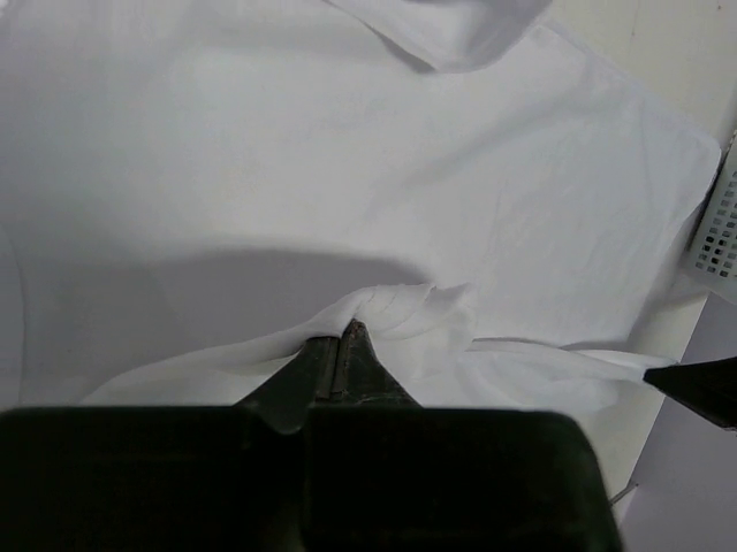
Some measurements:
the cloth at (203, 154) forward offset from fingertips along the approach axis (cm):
6.7
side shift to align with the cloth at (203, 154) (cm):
5.6 left
